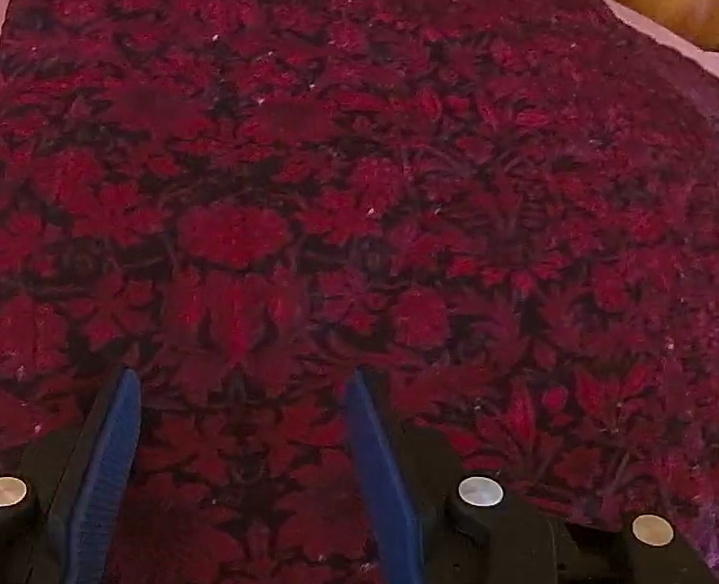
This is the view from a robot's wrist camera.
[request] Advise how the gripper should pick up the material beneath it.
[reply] Pinch a fold or a loose edge gently between the fingers and lift slowly so the fabric doesn't snag or stretch.
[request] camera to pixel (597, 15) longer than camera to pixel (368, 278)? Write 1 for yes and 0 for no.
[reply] 1
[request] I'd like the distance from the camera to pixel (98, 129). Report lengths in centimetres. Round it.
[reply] about 15 cm
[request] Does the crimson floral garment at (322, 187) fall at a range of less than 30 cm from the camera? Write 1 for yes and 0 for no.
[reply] 1
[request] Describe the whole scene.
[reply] A dark red fabric with a dense floral and leaf pattern fills most of the view, lying on a pale pinkish surface that shows at the edges. Two black gripper fingers with blue pads reach in from the bottom, open and holding nothing. Part of an orange-brown object shows in the top right corner.
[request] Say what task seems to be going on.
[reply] Possibly handling or folding cloth
